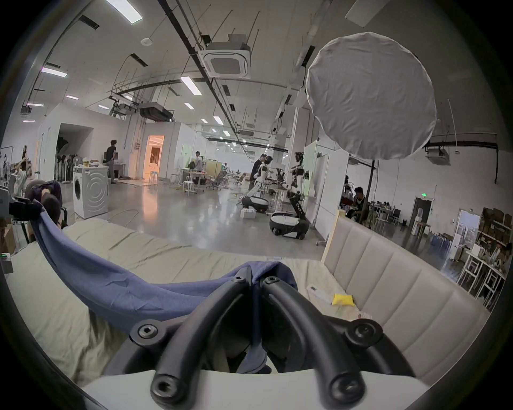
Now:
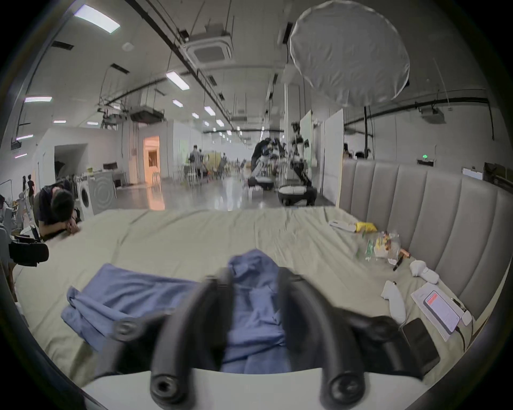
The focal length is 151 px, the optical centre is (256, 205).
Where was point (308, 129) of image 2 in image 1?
[311, 159]
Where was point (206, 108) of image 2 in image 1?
[215, 117]
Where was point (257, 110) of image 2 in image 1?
[265, 126]
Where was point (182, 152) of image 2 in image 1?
[184, 156]
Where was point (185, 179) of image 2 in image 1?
[181, 184]
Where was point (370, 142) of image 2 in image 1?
[372, 175]
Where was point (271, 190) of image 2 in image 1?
[264, 213]
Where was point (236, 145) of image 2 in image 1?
[239, 155]
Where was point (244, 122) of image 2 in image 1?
[250, 136]
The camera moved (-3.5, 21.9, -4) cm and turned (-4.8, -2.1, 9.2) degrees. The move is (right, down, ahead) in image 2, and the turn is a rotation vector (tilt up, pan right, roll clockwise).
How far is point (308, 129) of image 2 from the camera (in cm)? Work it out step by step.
In image 1: (311, 159)
Lens distortion: too large to triangulate
Depth ≈ 350.8 cm
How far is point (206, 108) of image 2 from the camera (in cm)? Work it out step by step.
In image 1: (215, 117)
Lens distortion: too large to triangulate
Depth ≈ 619.9 cm
